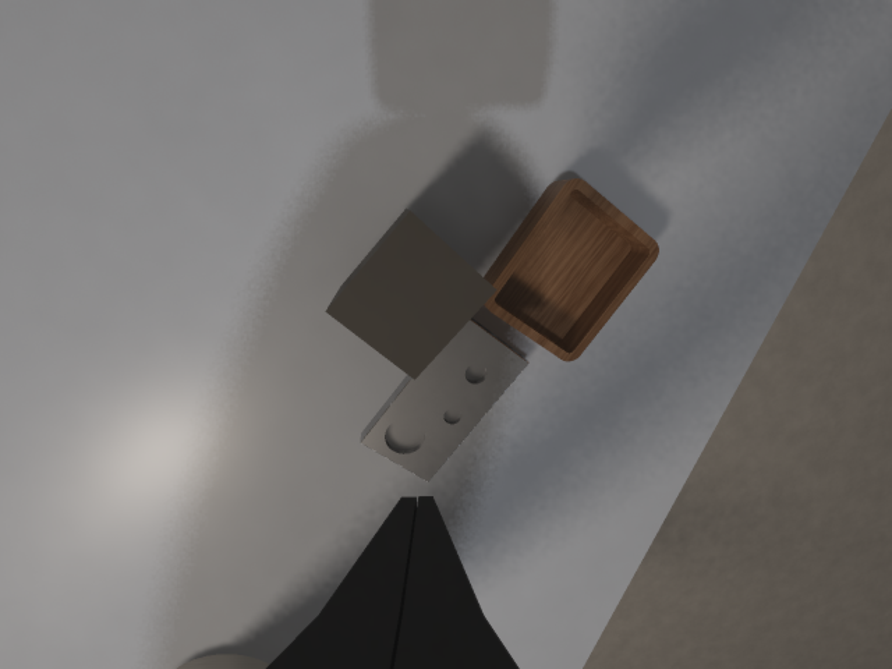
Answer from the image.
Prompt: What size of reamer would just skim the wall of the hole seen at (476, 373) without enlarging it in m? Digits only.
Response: 0.012

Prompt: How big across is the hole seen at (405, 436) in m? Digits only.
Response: 0.023

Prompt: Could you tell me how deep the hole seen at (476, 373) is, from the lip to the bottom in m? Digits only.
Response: 0.005

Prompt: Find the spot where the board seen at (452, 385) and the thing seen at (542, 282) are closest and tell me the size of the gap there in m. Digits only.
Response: 0.010

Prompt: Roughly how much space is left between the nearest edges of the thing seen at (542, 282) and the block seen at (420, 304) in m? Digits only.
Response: 0.007

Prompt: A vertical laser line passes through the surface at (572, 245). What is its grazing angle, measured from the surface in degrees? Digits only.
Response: 90

